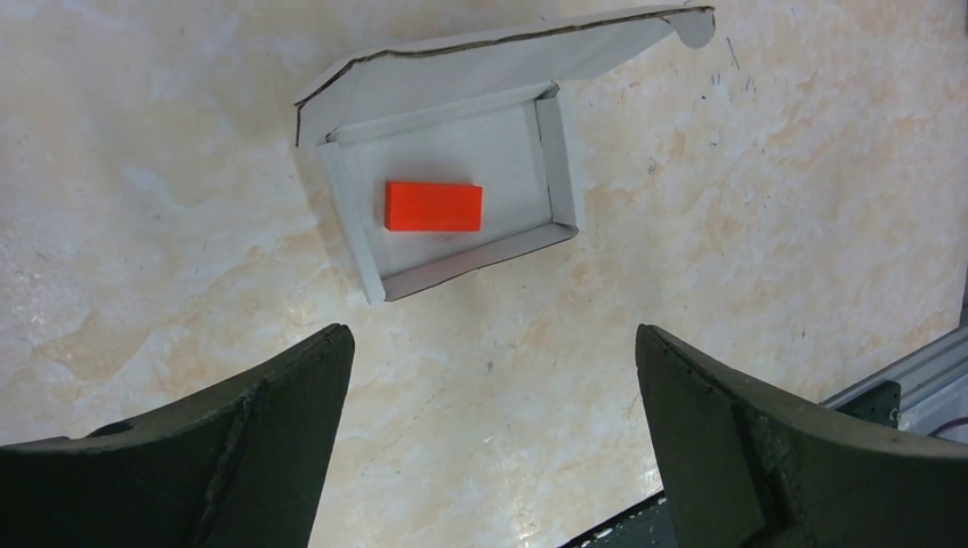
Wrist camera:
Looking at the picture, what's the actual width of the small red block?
around 25 mm
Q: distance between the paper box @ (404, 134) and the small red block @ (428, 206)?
around 40 mm
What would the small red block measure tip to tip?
around 51 mm
